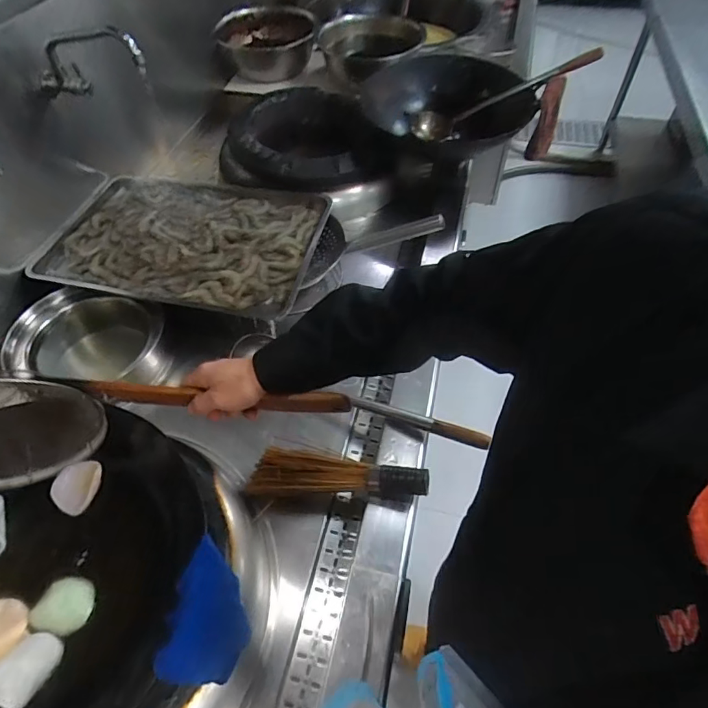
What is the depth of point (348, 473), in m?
0.759
